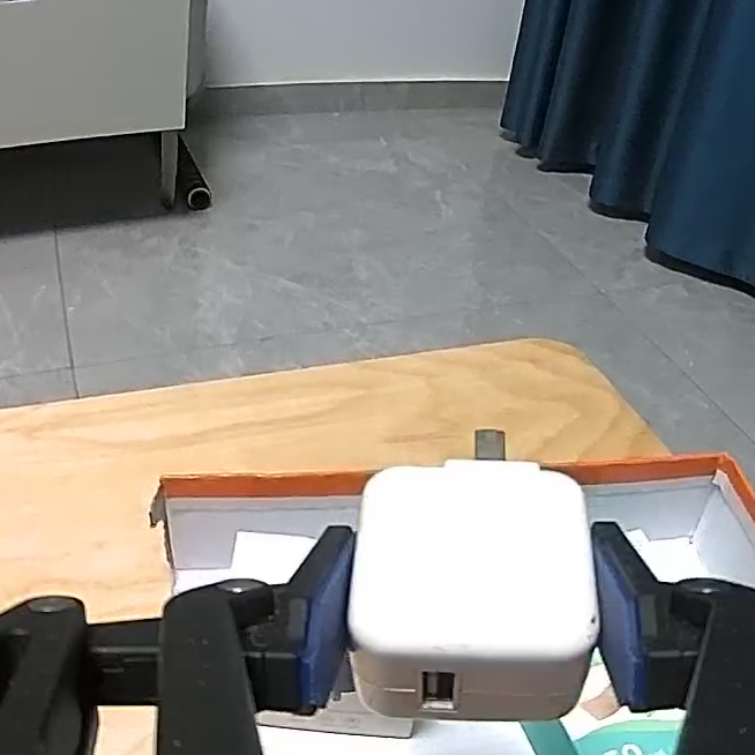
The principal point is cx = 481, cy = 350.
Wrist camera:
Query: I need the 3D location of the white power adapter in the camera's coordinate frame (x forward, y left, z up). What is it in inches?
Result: (5.1, 0.0, -1.4)
